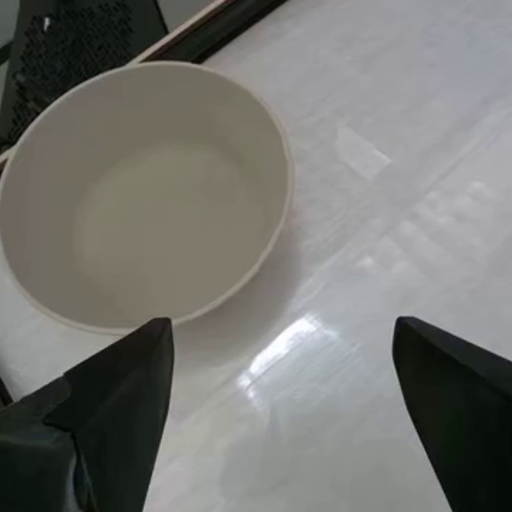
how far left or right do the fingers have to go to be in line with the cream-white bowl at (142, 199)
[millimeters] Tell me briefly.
Close to 81mm to the left.
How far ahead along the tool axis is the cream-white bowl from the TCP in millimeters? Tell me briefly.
Around 231mm forward.
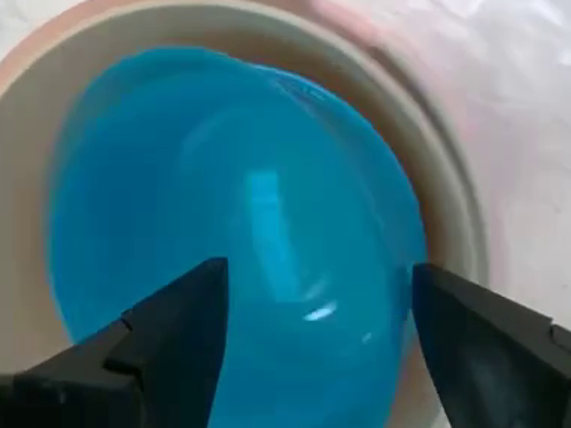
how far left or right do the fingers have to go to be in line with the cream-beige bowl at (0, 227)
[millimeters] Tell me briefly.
Close to 108mm to the left.
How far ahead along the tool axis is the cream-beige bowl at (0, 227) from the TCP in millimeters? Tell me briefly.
Around 59mm forward.
